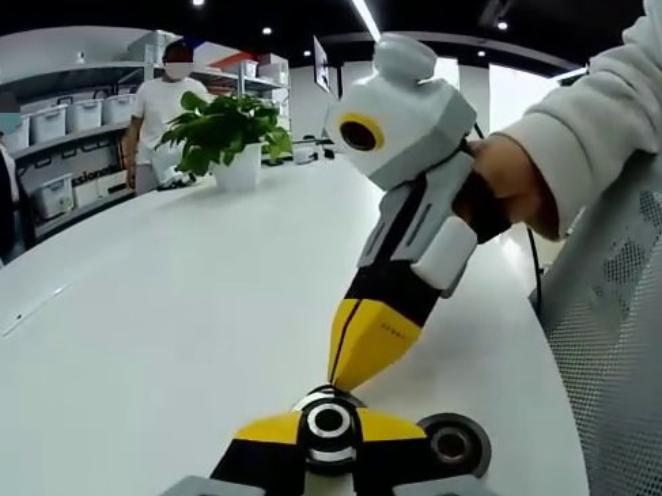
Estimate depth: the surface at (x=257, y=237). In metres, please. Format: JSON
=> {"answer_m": 0.399}
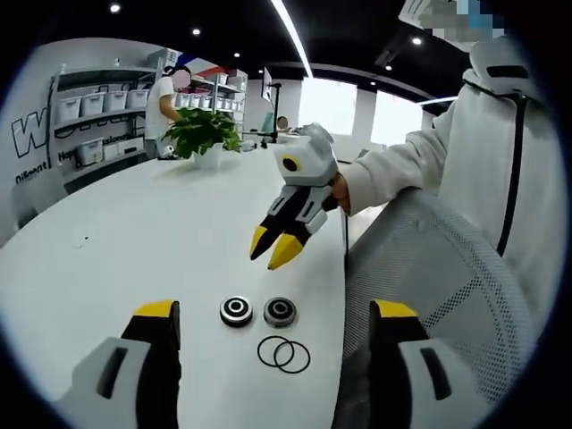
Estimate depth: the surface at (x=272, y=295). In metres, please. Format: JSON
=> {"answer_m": 0.265}
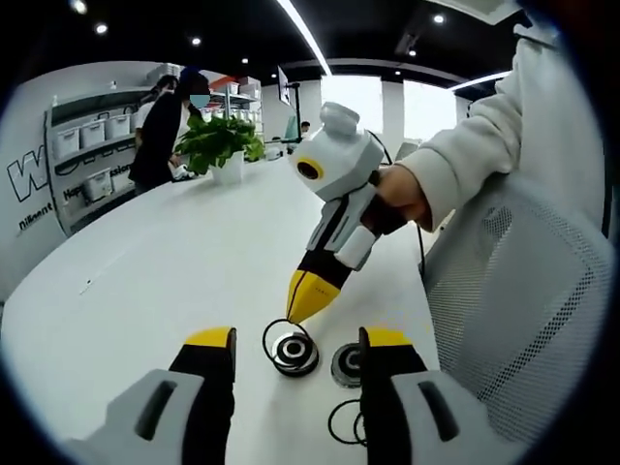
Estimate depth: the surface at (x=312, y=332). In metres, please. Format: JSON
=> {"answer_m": 0.199}
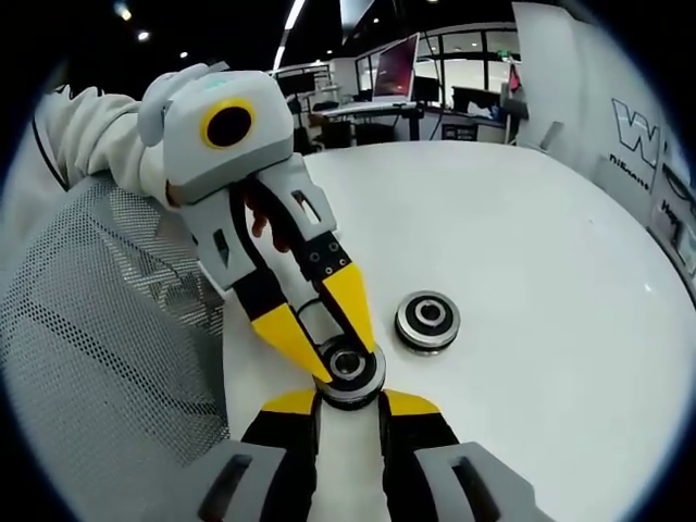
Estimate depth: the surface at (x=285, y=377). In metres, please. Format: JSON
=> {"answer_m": 0.135}
